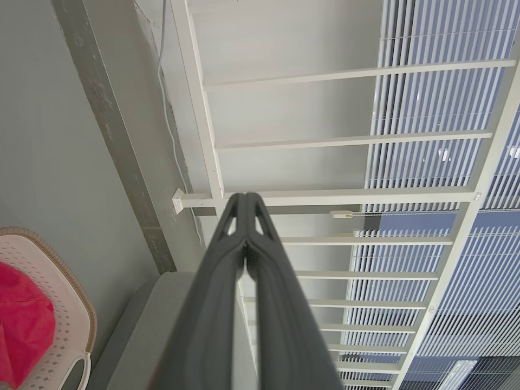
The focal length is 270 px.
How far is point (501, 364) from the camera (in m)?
1.368
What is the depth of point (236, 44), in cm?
87.7
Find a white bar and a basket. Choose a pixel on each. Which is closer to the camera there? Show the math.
White bar: pixel (439, 66), depth ≈ 66.0 cm
Basket: pixel (12, 245), depth ≈ 35.6 cm
Comparison: 35.6 < 66.0
Closer to the camera: basket
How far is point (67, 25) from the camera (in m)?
0.559
